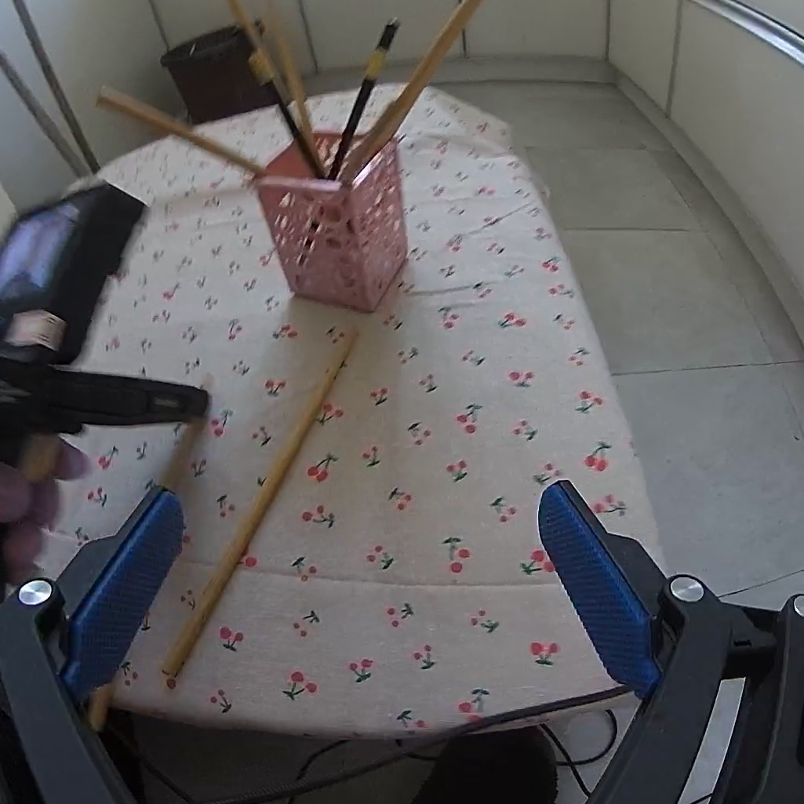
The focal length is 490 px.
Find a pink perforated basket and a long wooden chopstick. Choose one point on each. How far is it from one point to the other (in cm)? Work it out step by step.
Pink perforated basket: pixel (337, 238), depth: about 28.3 cm
Long wooden chopstick: pixel (424, 71), depth: about 23.8 cm
Offset in the image plane: about 10.4 cm
Depth offset = 28.3 - 23.8 = 4.5 cm
Total distance = sqrt(offset in the image plane^2 + depth offset^2) = sqrt(10.4^2 + 4.5^2) = 11.3 cm
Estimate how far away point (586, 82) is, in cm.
108.5
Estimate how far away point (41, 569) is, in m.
0.242
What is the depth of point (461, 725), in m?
0.168
